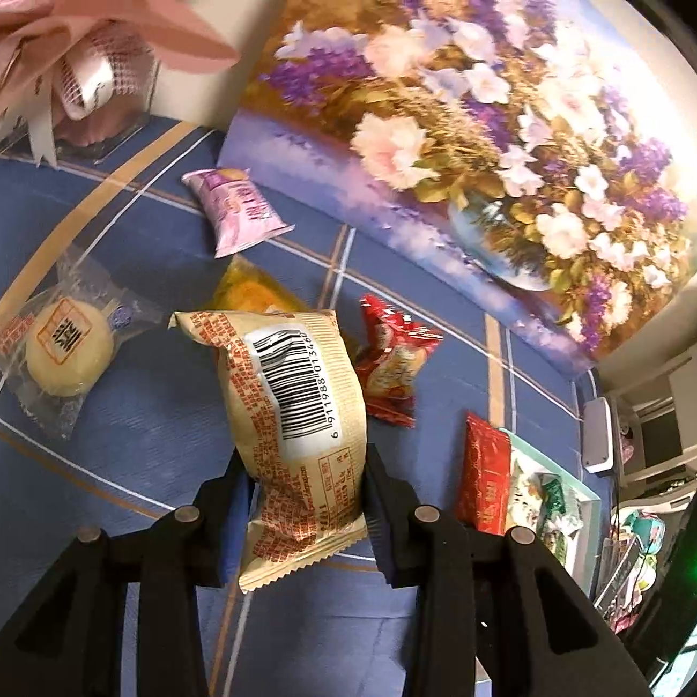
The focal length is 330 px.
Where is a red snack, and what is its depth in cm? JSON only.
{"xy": [400, 347], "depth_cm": 21.2}
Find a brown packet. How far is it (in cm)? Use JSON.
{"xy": [290, 388], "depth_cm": 9.4}
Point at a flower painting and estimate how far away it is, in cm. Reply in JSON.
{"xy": [496, 139], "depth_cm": 20.8}
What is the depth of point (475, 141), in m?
0.22
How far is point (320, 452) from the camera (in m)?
0.09
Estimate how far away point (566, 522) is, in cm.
23.7
